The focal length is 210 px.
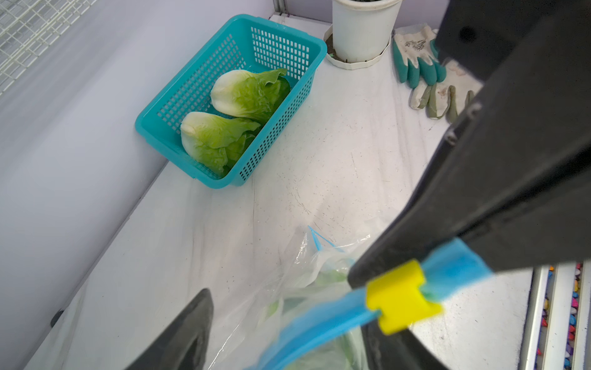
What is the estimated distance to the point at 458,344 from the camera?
1.042 feet

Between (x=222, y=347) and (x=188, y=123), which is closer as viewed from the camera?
(x=222, y=347)

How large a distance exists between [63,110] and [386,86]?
614mm

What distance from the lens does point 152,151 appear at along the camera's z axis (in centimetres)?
47.8

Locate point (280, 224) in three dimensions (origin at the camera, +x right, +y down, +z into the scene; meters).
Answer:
(-0.030, 0.072, 0.414)

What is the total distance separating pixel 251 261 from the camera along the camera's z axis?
0.40 metres

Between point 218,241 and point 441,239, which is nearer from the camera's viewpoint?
point 441,239

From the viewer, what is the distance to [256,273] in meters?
0.39

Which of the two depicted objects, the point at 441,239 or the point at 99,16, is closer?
the point at 441,239

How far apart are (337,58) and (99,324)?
2.439 ft

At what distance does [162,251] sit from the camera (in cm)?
42.8

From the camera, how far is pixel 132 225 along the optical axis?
45.6 centimetres

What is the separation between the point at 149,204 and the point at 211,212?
0.16m

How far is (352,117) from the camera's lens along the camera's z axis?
0.47 meters

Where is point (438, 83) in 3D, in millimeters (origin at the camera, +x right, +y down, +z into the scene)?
(309, -207, 460)

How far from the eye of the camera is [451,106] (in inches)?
17.23

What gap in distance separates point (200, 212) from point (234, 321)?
21.1cm
